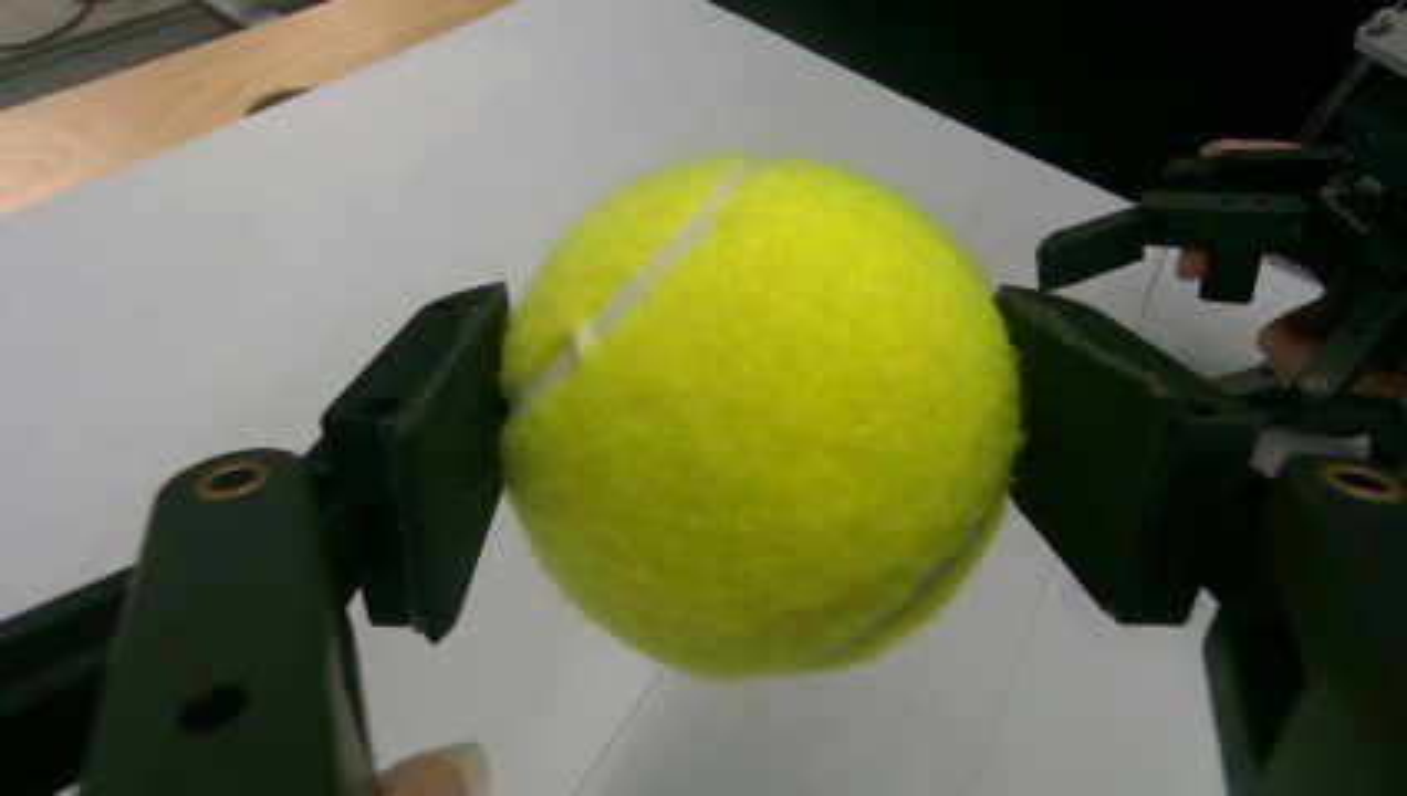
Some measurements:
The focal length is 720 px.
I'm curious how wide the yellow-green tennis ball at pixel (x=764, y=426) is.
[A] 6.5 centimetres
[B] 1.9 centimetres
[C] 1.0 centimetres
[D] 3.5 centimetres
A
